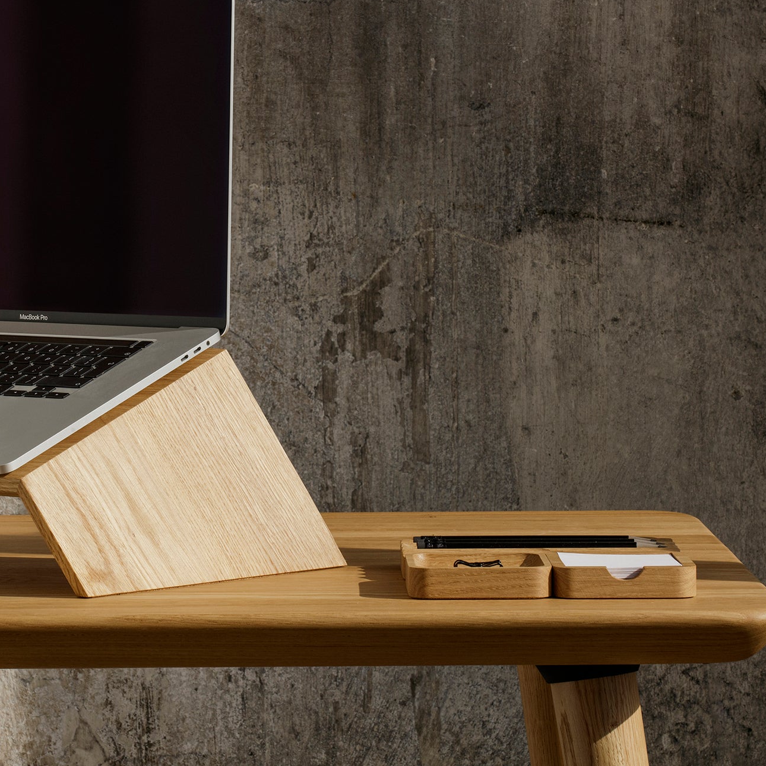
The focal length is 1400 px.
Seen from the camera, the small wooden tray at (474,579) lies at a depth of 83.4 cm.
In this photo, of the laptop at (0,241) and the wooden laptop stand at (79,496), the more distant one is the laptop.
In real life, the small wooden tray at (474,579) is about 8.8 cm long.
